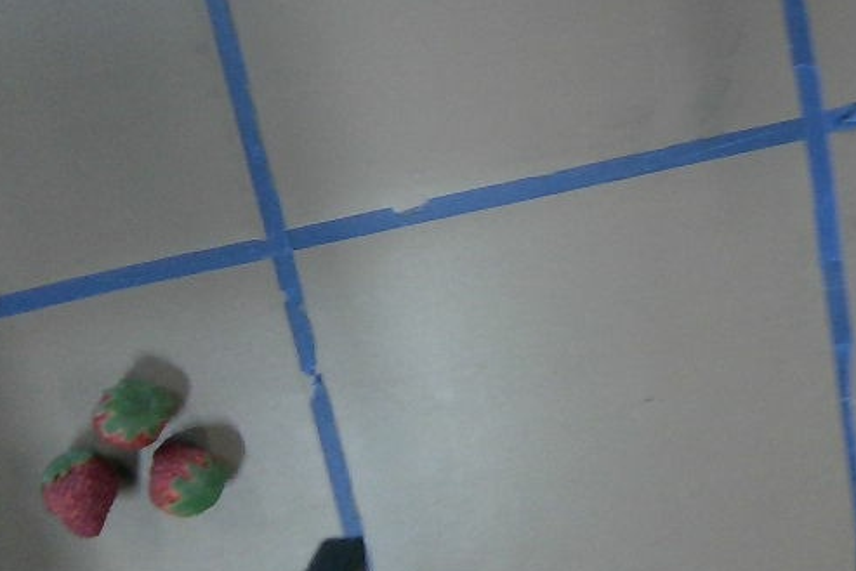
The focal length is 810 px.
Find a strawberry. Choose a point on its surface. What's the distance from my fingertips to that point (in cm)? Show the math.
Where the fingertips would meet: at (607, 553), depth: about 16.0 cm
Strawberry: at (79, 481), depth: about 36.0 cm
Ahead = object depth - fingertip depth = 36.0 - 16.0 = 20.0 cm
Right of the fingertips: about -22.1 cm
Down from the fingertips: about 4.0 cm
Total distance = sqrt(ahead^2 + right^2 + down^2) = sqrt(20.0^2 + (-22.1)^2 + 4.0^2) = 30.1 cm
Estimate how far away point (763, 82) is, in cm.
35.3
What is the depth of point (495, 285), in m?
0.370
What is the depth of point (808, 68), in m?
0.352
